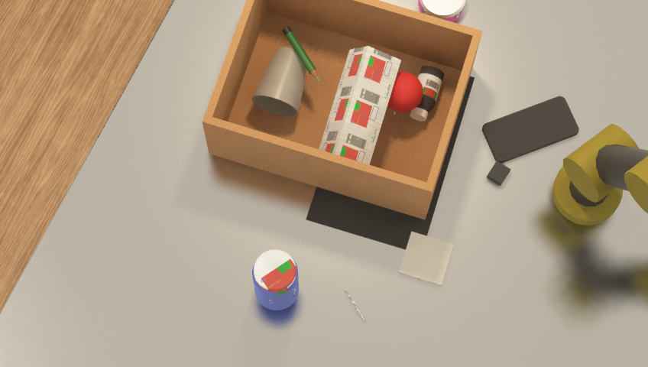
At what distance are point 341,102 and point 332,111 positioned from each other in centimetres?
3.0

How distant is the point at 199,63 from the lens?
279.3 centimetres

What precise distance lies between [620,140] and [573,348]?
14.81 inches

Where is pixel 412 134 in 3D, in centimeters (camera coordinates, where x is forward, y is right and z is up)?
(275.2, 15.7, 8.8)

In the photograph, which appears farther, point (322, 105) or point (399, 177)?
point (322, 105)

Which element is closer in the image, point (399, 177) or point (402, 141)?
point (399, 177)

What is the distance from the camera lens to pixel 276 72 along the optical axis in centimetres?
270.2

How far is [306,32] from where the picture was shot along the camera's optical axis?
280.8cm

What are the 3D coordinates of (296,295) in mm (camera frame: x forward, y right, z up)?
(2636, -47, -191)

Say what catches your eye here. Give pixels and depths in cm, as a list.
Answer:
- block (498, 173): 272.0 cm
- jar (276, 280): 252.9 cm

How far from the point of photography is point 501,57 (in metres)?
2.799

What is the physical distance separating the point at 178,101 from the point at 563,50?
70.1cm

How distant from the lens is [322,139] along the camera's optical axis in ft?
8.773

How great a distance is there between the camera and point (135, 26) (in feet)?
12.421

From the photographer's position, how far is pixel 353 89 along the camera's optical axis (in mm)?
2629

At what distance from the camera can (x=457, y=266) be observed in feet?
8.809

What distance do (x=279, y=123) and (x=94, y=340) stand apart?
501 mm
